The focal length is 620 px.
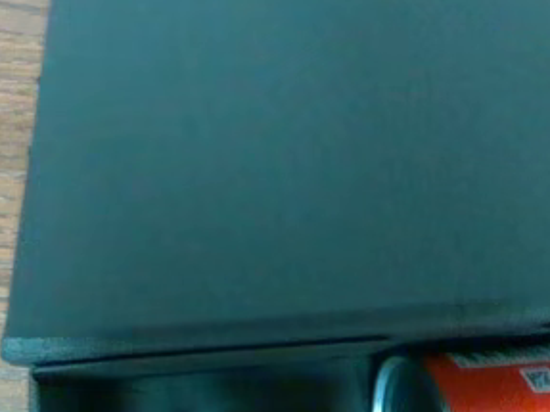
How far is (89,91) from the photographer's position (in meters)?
0.17

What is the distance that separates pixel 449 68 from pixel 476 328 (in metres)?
0.09

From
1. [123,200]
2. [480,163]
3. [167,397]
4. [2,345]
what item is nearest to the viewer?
[2,345]

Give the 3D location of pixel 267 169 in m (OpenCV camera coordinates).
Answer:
(-0.002, -0.009, 0.158)

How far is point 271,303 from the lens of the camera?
0.13 m

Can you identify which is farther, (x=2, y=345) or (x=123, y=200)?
(x=123, y=200)

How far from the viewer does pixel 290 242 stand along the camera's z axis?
14.5 cm

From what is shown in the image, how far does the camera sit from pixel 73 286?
129 millimetres

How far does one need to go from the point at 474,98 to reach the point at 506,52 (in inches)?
1.13

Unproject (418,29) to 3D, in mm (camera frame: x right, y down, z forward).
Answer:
(46, -56, 206)

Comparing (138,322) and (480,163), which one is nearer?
(138,322)

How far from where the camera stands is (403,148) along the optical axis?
0.17m

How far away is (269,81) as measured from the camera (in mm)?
181

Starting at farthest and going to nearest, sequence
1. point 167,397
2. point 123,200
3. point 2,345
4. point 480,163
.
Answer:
point 167,397 > point 480,163 > point 123,200 > point 2,345

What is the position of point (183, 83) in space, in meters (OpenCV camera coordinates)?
(-0.026, -0.034, 0.176)

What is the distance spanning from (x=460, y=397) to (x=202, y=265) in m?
0.07

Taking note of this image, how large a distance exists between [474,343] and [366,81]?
81 millimetres

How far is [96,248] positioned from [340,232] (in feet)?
0.18

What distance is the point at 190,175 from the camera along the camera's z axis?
0.15 meters

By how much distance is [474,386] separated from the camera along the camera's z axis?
152mm

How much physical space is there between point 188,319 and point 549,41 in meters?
0.15

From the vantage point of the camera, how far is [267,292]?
13.6 centimetres

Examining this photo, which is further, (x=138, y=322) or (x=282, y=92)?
(x=282, y=92)
